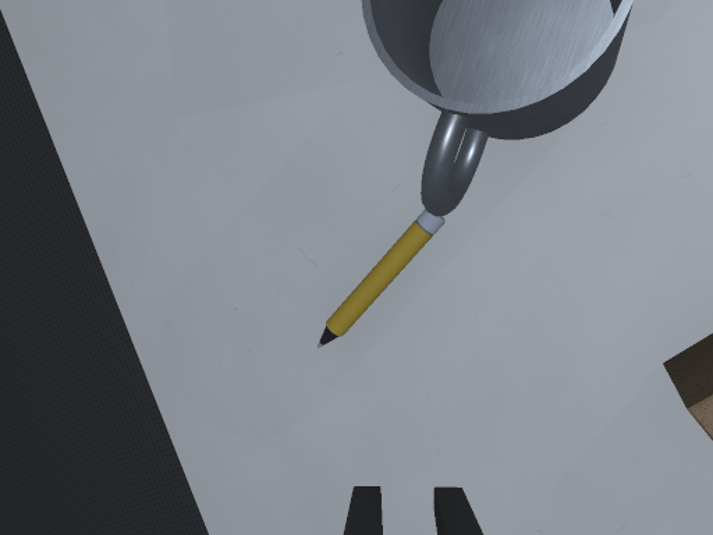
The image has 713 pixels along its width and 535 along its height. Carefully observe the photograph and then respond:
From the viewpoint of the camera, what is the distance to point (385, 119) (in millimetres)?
283

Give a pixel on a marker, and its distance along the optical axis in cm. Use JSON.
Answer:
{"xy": [382, 276], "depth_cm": 28.1}

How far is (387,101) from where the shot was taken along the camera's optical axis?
282 millimetres

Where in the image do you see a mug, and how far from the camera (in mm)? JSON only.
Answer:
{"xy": [493, 70], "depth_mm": 260}

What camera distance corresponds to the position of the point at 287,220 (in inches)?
12.10

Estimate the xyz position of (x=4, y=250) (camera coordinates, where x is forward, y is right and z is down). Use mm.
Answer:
(1445, -861, -43)

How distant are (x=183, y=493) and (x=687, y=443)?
1283 mm

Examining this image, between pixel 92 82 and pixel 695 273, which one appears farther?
pixel 92 82

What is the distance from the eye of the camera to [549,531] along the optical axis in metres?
0.28

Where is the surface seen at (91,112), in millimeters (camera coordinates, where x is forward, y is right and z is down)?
(344, -155, -90)

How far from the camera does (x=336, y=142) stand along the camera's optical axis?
29.3 cm

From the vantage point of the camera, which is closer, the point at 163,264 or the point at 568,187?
the point at 568,187

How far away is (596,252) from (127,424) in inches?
52.50

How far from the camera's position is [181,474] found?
1.33m

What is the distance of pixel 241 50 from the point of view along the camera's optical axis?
0.31m

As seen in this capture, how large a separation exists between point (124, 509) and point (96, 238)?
4.153 feet

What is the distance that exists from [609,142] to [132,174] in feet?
0.82

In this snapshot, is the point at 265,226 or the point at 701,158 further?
the point at 265,226

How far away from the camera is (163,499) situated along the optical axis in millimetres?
1356
